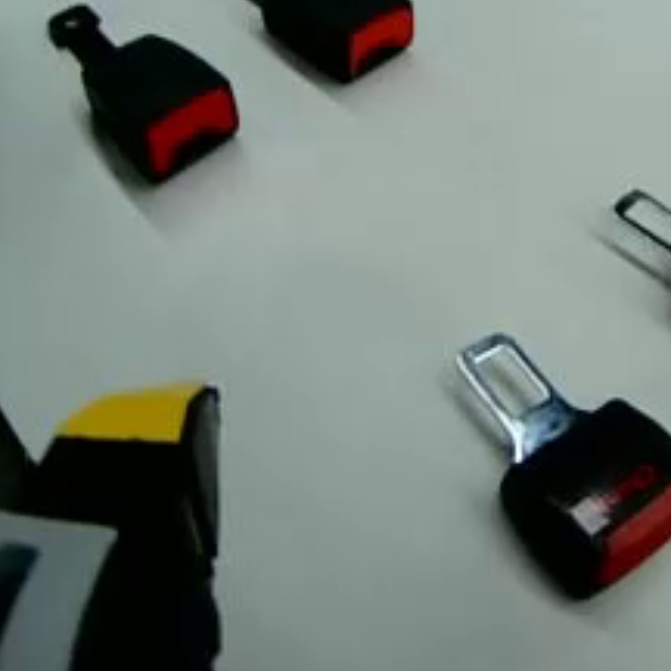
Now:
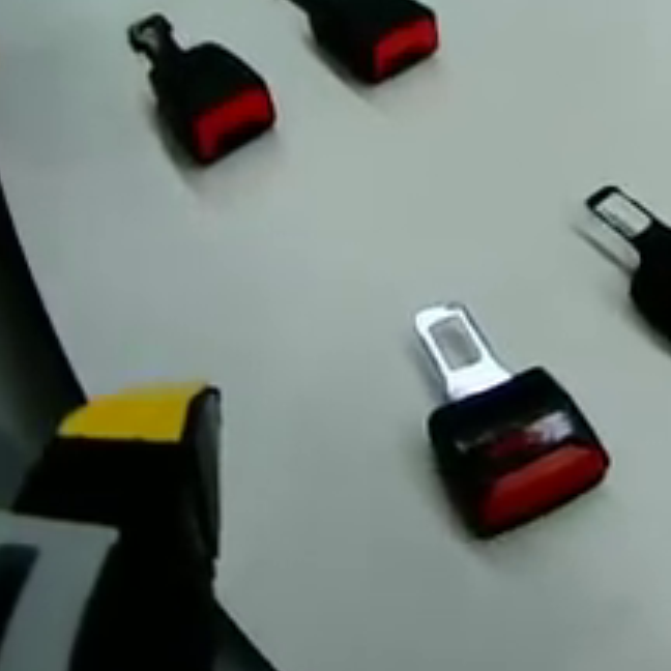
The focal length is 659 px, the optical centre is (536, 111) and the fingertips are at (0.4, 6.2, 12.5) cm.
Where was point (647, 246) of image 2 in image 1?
out of view
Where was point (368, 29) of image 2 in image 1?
[337, 20]
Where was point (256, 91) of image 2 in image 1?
[216, 93]
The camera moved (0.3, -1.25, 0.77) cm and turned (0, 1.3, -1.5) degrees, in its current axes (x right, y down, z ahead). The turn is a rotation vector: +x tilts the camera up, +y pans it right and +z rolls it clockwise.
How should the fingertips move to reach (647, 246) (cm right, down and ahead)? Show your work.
Match in image 1: out of view, so can't triangulate
Depth by eye ≈ 26.8 cm
Right of the camera ≈ 4.7 cm
Down from the camera ≈ 5.7 cm
Offset = (right, down, depth) - fingertips = (4.7, 5.7, 26.8) - (0.4, 6.2, 12.5) = (4.3, -0.5, 14.3) cm
Between the fingers? no
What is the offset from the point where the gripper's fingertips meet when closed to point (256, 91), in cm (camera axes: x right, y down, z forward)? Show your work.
Match in image 1: (216, 93)
Lens distortion: too large to triangulate
Depth by eye ≈ 30.3 cm
Right of the camera ≈ -13.7 cm
Down from the camera ≈ -1.0 cm
Offset = (right, down, depth) - fingertips = (-13.7, -1.0, 30.3) - (0.4, 6.2, 12.5) = (-14.1, -7.2, 17.8) cm
Between the fingers? no
